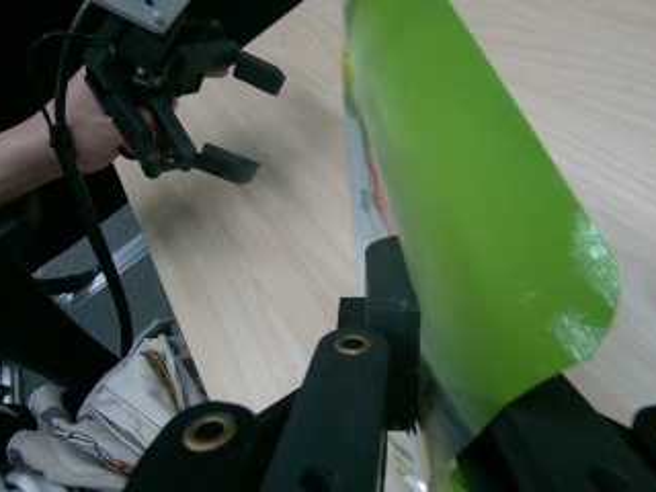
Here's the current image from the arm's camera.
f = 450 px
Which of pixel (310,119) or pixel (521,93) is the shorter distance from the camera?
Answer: pixel (521,93)
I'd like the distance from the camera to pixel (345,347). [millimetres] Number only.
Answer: 74
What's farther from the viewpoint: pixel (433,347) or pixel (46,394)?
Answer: pixel (46,394)
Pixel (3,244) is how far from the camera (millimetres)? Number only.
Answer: 377
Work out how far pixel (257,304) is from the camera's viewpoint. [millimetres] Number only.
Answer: 335
